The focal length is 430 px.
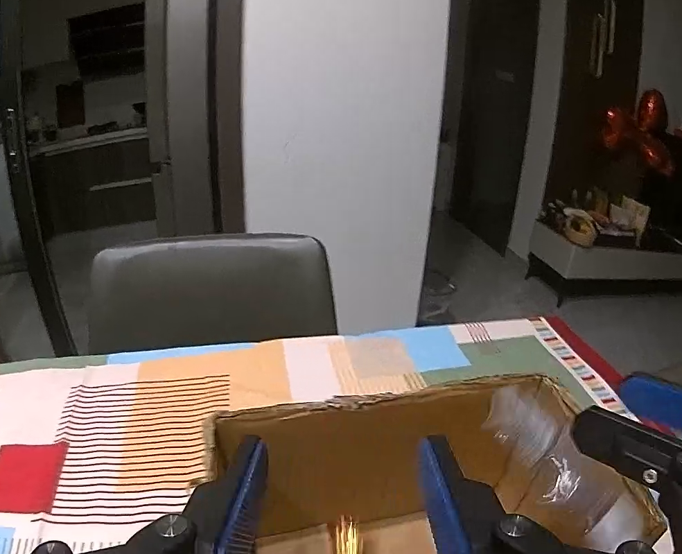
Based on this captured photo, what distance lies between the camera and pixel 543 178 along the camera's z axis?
2.290 m

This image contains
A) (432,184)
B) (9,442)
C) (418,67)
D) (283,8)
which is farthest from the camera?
(432,184)

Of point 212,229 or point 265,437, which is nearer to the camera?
point 265,437

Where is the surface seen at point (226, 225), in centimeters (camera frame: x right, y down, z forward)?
(-34.4, -16.0, 125.3)

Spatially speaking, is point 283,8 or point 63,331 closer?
point 283,8

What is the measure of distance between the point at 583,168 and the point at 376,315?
173.2 cm

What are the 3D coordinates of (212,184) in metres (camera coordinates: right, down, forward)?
(-0.390, -0.290, 1.248)

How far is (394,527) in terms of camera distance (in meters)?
0.301

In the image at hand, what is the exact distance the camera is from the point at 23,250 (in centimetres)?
117.2

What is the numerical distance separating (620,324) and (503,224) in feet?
3.517

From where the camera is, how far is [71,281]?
2239mm

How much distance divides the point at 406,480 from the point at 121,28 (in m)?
3.478

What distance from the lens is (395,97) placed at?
118.3 cm

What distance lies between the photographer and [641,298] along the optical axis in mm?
2401

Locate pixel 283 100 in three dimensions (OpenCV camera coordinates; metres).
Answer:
(-0.158, -0.500, 1.123)

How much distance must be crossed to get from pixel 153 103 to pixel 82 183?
6.613 ft

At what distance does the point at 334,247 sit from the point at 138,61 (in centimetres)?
269.8

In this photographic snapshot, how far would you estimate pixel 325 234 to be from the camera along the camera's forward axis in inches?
52.52

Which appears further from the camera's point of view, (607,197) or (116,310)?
(607,197)

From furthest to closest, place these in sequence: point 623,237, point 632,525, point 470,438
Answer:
point 623,237 → point 470,438 → point 632,525

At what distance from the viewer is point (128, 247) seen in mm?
580

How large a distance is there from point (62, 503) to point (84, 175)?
123.05 inches

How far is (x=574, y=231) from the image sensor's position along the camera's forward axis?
2.021 metres
